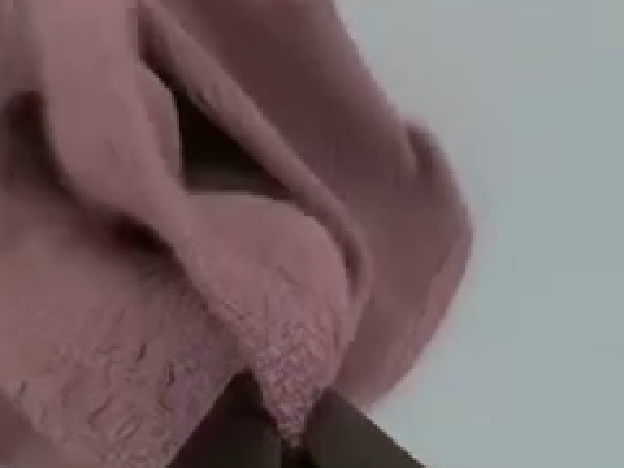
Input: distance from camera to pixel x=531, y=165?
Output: approx. 16.1 inches
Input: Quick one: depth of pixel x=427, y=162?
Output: approx. 14.9 inches
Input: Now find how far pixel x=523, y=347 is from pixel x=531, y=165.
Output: approx. 3.3 inches
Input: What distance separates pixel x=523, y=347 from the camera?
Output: approx. 15.3 inches
